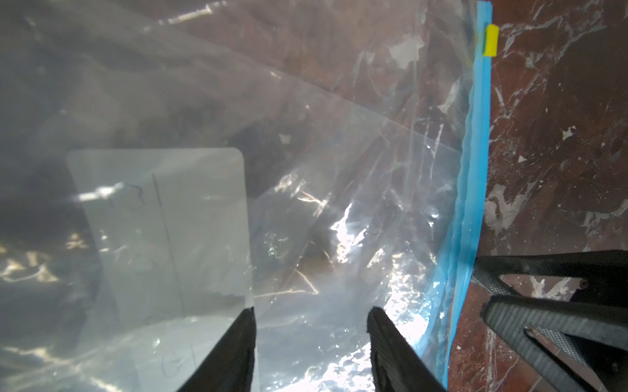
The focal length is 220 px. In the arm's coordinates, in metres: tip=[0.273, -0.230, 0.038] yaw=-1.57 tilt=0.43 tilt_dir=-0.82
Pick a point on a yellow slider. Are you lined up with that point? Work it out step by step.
Yellow slider: at (491, 40)
Going straight down, the gripper lands at: (297, 283)
Error right in the picture ~ 0.110 m
Error up in the picture ~ 0.123 m
Picture right, in the arm's axes = (cos(yaw), sin(yaw)) = (cos(-1.57), sin(-1.57)) = (0.001, -1.000)
Picture up, in the arm's axes = (-sin(yaw), cos(yaw)) = (1.000, 0.001)
Move = error right * picture right + error up * picture up = 0.110 * (0.001, -1.000) + 0.123 * (1.000, 0.001) = (0.123, -0.110) m
New position = tip + move = (0.273, -0.230) + (0.123, -0.110) = (0.396, -0.340) m
Distance to move = sqrt(0.123**2 + (-0.110)**2) = 0.165 m
Lined up (within 0.02 m)? 0.165 >= 0.02, so no
